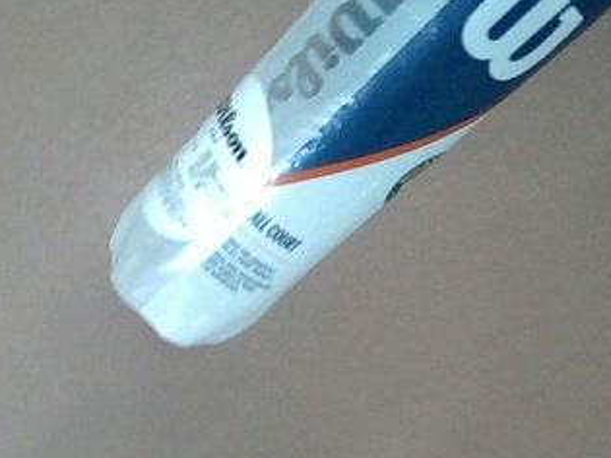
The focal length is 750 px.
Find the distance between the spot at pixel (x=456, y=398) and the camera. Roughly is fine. 368 millimetres
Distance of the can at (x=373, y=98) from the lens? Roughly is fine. 257 millimetres
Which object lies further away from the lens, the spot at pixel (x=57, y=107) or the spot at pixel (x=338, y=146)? the spot at pixel (x=57, y=107)
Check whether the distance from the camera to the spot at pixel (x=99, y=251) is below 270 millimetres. no
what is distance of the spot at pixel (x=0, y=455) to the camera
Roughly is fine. 433 millimetres
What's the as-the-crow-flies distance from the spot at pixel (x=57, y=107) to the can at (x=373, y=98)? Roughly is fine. 172 millimetres
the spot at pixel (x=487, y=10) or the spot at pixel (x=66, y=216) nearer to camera the spot at pixel (x=487, y=10)
